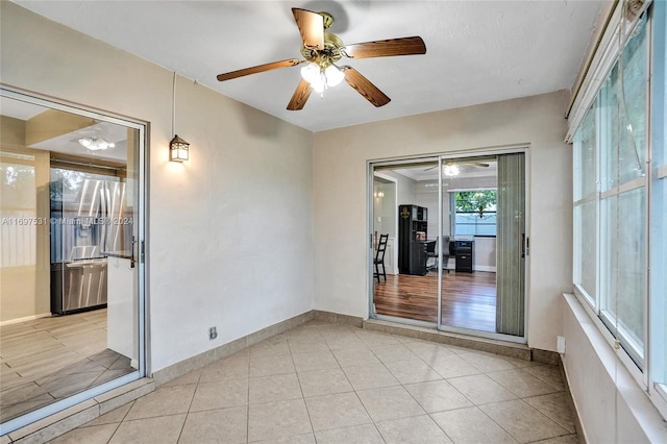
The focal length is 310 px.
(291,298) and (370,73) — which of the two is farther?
(291,298)

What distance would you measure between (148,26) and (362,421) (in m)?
3.09

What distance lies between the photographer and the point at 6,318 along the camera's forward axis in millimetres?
2180

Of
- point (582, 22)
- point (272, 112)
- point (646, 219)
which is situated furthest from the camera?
point (272, 112)

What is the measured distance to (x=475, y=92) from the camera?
314cm

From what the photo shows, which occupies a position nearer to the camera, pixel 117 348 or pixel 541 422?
pixel 541 422

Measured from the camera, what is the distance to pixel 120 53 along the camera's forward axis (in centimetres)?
240

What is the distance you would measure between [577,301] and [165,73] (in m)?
4.04

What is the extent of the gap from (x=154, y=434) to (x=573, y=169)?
406 cm

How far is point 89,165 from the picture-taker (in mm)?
2480

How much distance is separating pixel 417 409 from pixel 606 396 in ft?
4.05

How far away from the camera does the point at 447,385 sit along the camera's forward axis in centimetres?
267

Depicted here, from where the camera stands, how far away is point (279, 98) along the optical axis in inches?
131

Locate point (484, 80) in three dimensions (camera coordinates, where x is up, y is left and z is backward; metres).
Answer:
(1.31, -1.40, -2.89)

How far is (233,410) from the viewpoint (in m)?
2.30

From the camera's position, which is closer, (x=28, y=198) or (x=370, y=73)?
(x=28, y=198)

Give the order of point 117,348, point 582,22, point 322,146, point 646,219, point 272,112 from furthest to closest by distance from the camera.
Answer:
point 322,146 > point 272,112 > point 117,348 > point 582,22 > point 646,219

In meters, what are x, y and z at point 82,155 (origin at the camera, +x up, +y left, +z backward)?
(0.52, 1.98, -2.45)

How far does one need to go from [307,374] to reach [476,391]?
1.45 m

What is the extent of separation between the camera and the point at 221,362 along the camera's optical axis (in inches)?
122

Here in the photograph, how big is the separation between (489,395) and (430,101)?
2868 millimetres

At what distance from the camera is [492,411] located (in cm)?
229

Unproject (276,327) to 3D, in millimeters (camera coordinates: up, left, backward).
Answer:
(-1324, 711, -3885)
